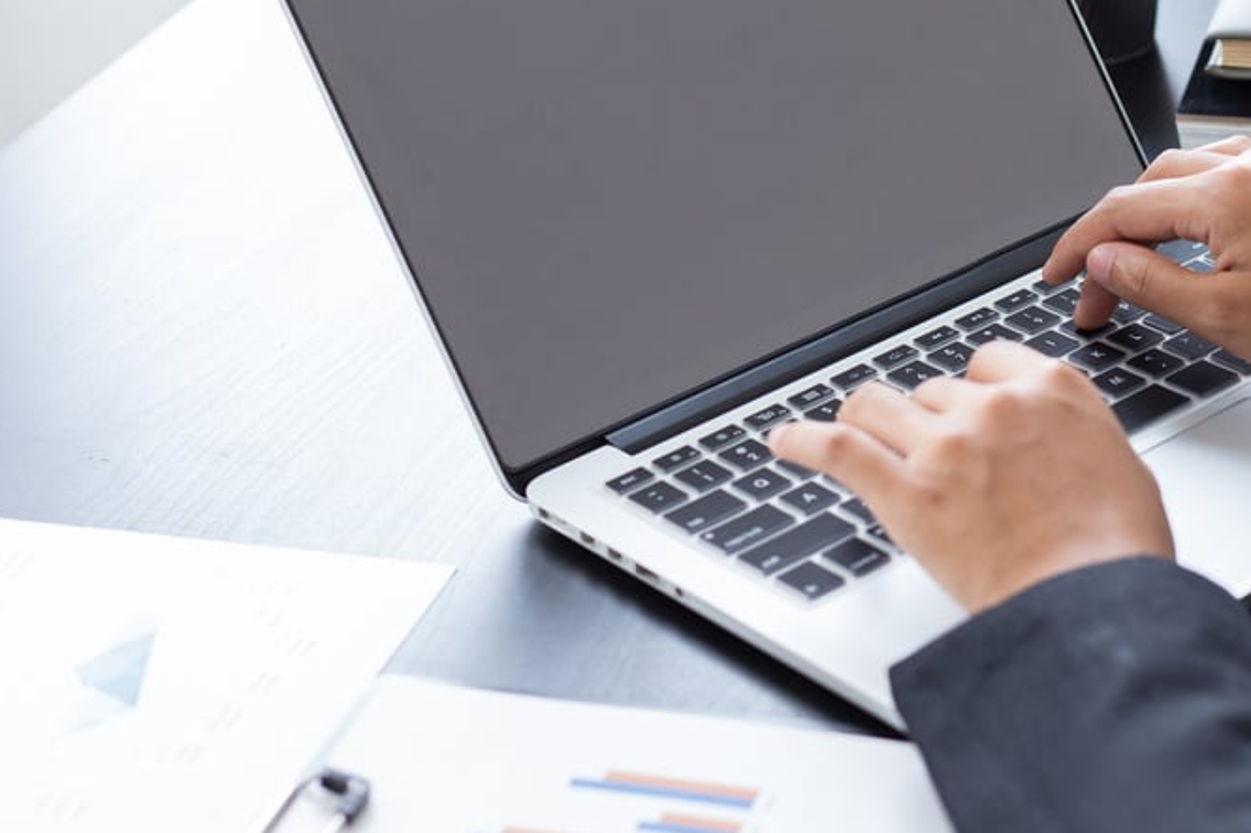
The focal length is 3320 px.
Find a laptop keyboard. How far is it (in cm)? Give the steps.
Pixel: (832, 516)
Opposite edges: (665, 521), (1208, 269)
Size in the image = sqrt((1208 - 665)^2 + (521 - 269)^2) = 599 px
Actual size ≈ 20.7 cm
Depth = focal length * actual size / size in the image = 3320 * 20.7 / 599 = 114.7 cm
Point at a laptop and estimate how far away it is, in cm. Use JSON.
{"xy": [781, 188], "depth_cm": 121.6}
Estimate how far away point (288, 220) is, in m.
1.37
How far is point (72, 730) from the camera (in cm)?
105.4
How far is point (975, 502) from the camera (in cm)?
104.4
